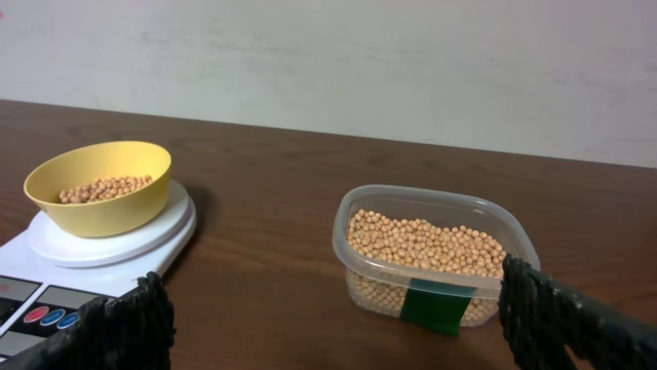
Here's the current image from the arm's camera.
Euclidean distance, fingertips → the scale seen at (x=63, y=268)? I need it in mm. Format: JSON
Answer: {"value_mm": 297}
